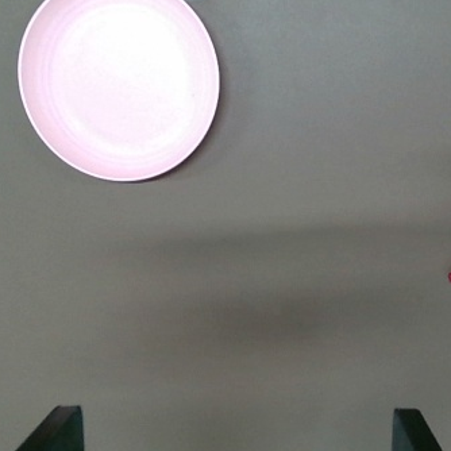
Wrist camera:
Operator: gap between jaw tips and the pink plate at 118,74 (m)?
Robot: 0.441 meters.
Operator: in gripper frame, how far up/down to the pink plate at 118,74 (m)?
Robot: Up: 0.177 meters.
